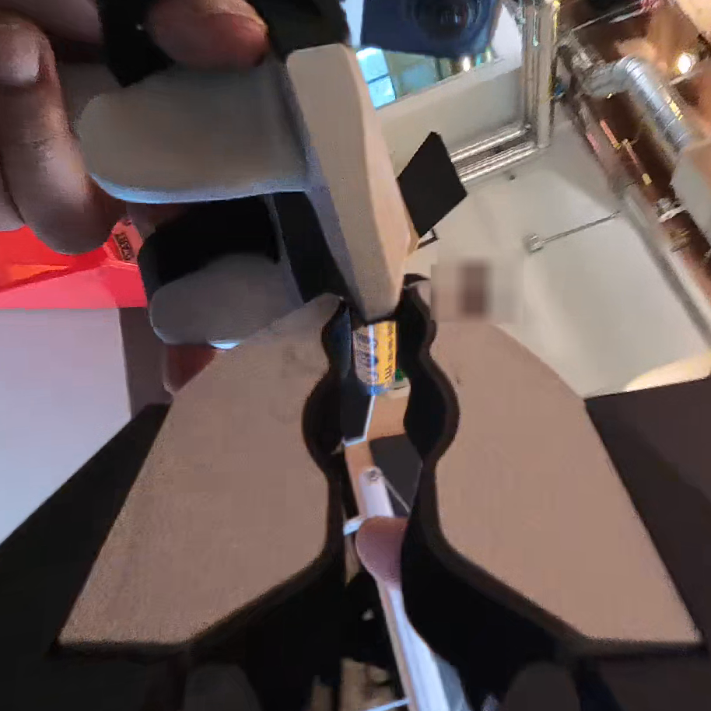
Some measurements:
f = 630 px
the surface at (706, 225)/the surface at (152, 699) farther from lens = the surface at (706, 225)
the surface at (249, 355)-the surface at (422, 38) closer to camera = the surface at (249, 355)
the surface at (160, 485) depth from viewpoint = 0.083 meters
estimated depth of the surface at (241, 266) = 0.182 meters
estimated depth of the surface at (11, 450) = 0.372 meters
